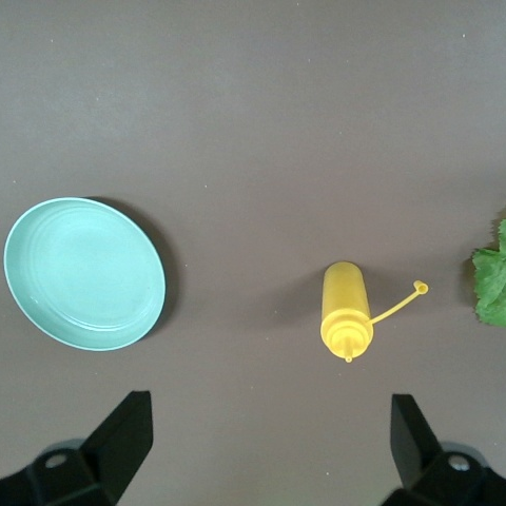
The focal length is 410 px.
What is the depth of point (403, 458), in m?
0.13
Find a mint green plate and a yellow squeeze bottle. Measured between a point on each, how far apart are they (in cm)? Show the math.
Mint green plate: pixel (82, 268), depth ≈ 50.8 cm
Yellow squeeze bottle: pixel (347, 327), depth ≈ 35.4 cm
Offset in the image plane ≈ 31.7 cm
Depth offset = 50.8 - 35.4 = 15.4 cm
Total distance = √(offset in the image plane² + depth offset²) = √(31.7² + 15.4²) = 35.2 cm
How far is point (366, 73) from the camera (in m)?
0.43
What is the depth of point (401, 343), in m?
0.52
